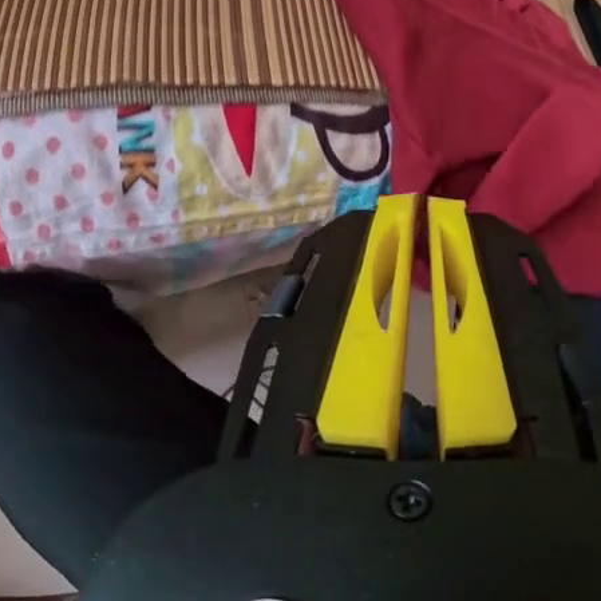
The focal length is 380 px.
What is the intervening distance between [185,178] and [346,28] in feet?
0.56

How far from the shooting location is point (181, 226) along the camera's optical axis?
0.24 meters

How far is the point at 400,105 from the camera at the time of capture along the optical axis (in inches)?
9.68

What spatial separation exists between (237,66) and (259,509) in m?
0.24

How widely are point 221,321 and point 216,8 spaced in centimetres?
67.3

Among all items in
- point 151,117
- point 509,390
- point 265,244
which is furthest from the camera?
point 265,244

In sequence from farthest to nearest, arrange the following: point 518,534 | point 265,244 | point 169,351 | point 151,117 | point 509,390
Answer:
1. point 169,351
2. point 265,244
3. point 151,117
4. point 509,390
5. point 518,534

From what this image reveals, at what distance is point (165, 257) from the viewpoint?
10.70 inches

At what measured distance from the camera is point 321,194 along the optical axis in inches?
10.48

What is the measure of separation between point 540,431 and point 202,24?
27.1 centimetres

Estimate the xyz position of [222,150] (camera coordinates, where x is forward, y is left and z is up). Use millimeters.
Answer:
(225, 52, 88)

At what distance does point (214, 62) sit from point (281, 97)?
50 millimetres

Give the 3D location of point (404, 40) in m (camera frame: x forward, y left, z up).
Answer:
(0.227, -0.067, 0.190)

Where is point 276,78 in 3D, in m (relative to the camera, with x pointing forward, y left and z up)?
(0.225, 0.024, 0.142)

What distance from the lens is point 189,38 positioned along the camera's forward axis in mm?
203

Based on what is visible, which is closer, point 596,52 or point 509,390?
point 509,390

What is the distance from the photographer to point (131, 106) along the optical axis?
0.20 metres

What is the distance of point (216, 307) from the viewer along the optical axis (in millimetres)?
826

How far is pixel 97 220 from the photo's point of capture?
0.21m

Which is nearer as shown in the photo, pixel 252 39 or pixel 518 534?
pixel 518 534

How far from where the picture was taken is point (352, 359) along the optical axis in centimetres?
7.8

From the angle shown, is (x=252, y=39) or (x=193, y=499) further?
(x=252, y=39)

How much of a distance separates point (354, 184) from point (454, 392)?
0.23 meters
